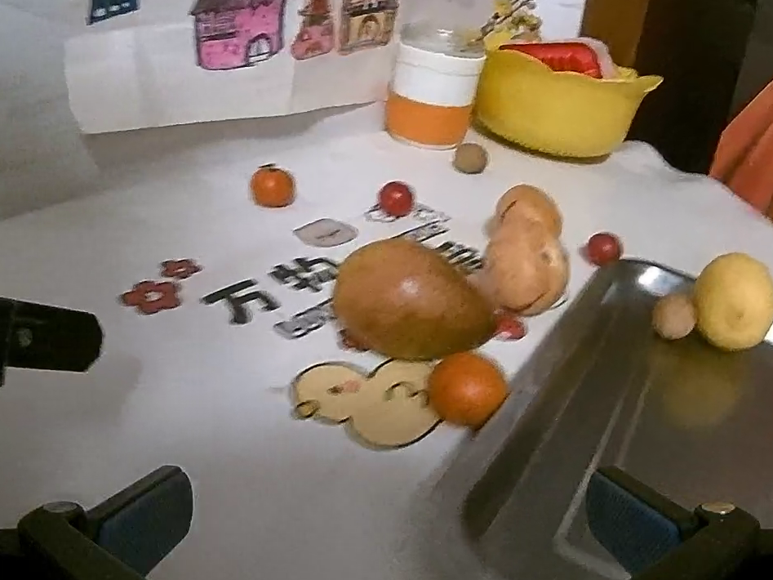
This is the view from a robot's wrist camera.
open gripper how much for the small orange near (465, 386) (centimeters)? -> My estimate is 3.0 centimeters.
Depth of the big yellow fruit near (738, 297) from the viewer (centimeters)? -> 29.8 centimeters, roughly.
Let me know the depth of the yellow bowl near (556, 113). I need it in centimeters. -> That's 53.9 centimeters.
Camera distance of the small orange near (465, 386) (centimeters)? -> 24.1 centimeters from the camera.
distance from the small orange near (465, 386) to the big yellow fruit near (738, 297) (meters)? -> Around 0.177 meters.
